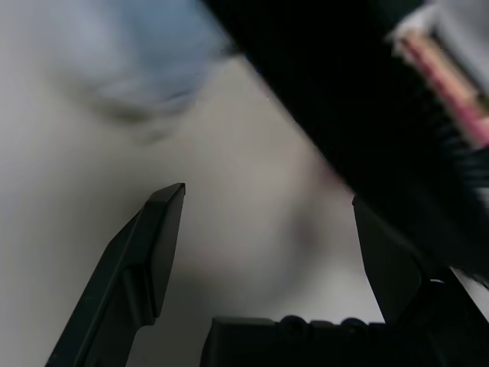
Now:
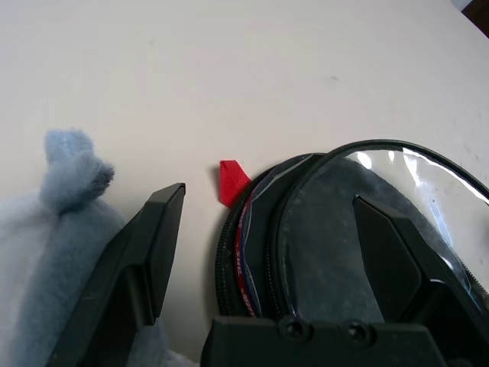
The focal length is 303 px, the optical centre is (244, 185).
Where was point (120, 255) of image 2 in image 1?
on the gripper
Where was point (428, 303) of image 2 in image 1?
on the gripper
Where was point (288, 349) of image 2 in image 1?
on the gripper
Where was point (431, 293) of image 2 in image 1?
on the gripper
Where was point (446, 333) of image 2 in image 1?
on the gripper
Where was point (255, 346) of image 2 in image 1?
on the gripper
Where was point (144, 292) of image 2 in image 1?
on the gripper
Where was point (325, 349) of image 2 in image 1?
on the gripper
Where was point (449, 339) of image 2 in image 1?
on the gripper
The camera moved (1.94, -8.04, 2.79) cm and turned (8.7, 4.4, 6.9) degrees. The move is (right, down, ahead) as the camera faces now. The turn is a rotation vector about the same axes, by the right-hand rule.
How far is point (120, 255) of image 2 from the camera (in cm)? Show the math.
Same point in image 1: it moves with the camera, so can't triangulate
Estimated depth ≈ 8.0 cm
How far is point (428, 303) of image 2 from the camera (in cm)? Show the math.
Same point in image 1: it moves with the camera, so can't triangulate
Estimated depth ≈ 8.2 cm
